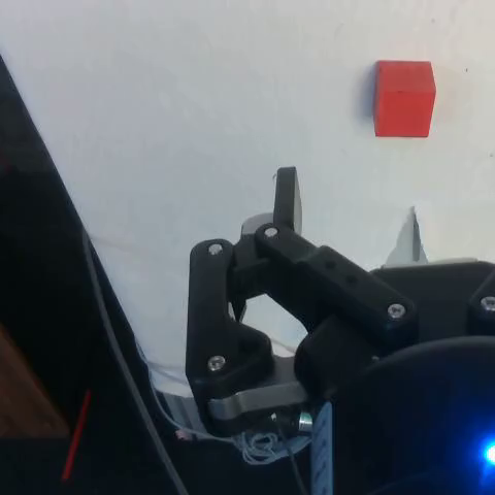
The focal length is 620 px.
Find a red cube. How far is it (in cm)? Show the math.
Location: (404, 98)
Opposite edges: (403, 136), (405, 61)
Apparent size = √((405 − 403)² + (136 − 61)²) = 75 px
Real size ≈ 6.7 cm
Depth = focal length × real size / apparent size = 620 × 6.7 / 75 = 55.4 cm
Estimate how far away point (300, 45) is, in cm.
56.3
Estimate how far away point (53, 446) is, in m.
1.111
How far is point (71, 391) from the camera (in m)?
1.169
